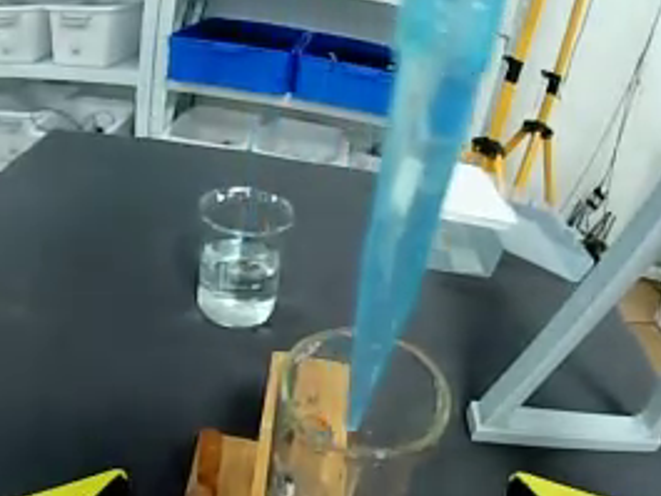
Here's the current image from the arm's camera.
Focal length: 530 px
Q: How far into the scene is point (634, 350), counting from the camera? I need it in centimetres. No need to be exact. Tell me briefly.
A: Point (634, 350) has a depth from the camera of 44 centimetres.
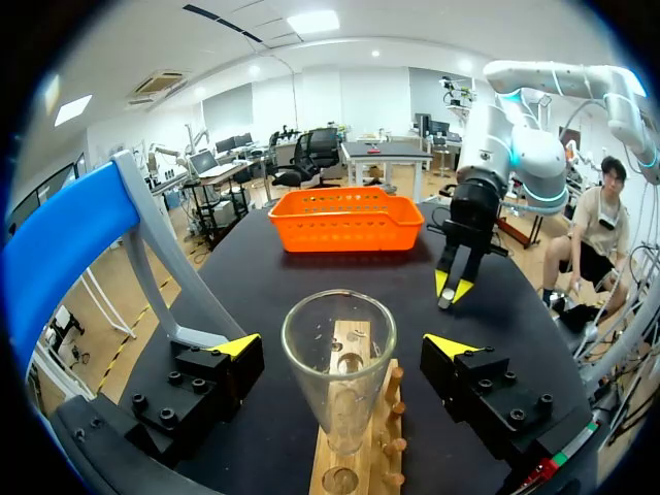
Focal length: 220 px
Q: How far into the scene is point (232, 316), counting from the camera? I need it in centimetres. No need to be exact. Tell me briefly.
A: Point (232, 316) has a depth from the camera of 30 centimetres.
